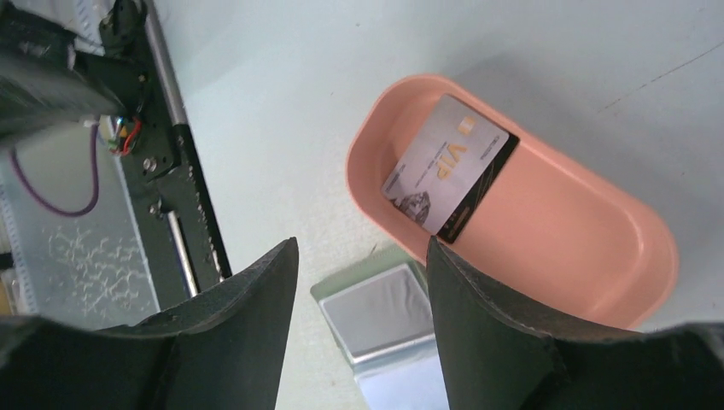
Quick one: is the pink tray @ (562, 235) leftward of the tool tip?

no

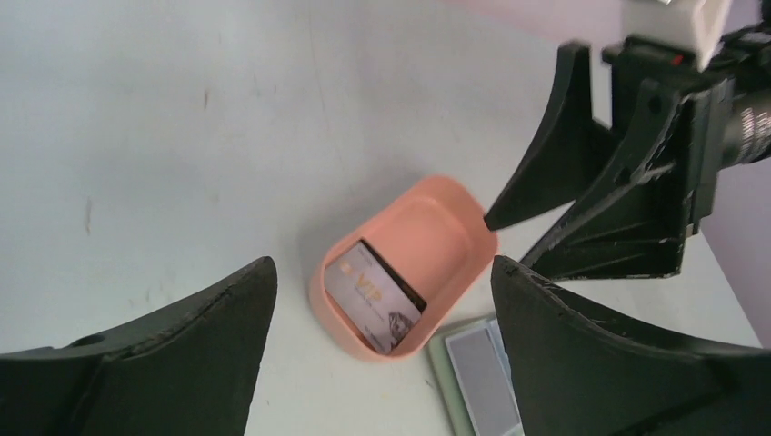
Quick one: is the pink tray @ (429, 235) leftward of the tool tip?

no

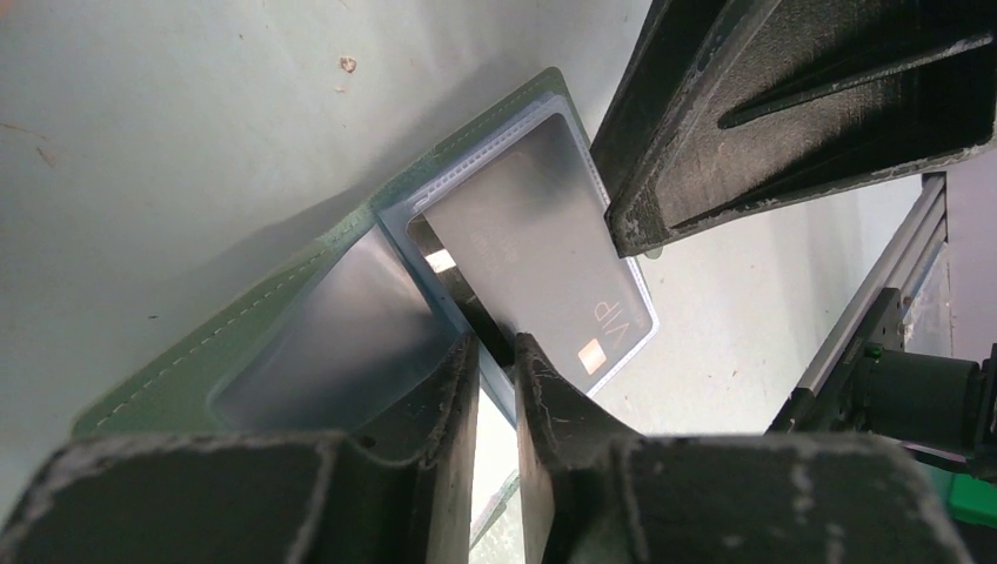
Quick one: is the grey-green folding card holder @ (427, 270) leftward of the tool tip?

yes

